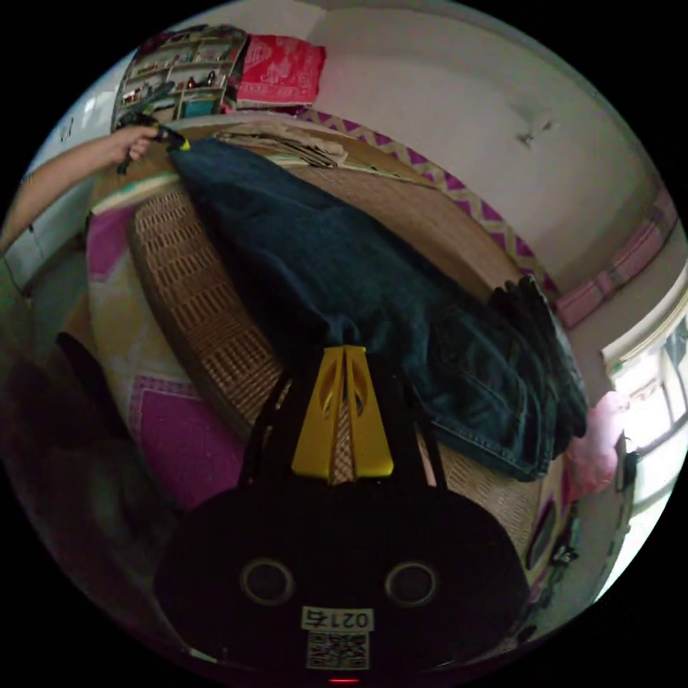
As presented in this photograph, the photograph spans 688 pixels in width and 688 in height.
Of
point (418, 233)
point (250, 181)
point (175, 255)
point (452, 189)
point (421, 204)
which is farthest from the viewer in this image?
point (452, 189)

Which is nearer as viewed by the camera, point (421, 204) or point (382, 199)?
point (382, 199)

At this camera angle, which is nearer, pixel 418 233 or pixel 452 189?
pixel 418 233

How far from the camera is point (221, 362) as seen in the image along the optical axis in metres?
0.148

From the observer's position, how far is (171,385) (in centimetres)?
12.3

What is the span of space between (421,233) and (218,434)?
553mm

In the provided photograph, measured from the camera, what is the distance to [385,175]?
2.213 feet

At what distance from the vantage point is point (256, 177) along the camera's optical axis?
0.290 meters

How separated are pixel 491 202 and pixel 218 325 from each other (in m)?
2.002

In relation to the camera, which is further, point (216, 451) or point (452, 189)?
point (452, 189)

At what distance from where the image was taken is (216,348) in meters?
0.150

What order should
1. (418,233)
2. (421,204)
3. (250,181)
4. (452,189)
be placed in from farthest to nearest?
1. (452,189)
2. (421,204)
3. (418,233)
4. (250,181)

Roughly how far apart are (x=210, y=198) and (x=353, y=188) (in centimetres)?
35.9

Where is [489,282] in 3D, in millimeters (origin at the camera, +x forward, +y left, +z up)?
(529, -454, 209)

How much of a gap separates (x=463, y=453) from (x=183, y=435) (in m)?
0.284

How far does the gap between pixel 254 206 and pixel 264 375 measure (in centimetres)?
25.1

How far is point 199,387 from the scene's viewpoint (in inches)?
5.29

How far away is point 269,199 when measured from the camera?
25.1 cm

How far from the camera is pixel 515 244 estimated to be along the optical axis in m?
1.195

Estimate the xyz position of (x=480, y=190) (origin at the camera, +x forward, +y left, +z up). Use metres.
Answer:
(1.128, -1.097, 1.293)

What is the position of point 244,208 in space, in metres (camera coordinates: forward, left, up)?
(0.226, 0.145, 0.198)

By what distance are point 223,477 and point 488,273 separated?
0.827 m

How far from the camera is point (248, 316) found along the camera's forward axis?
0.577 feet
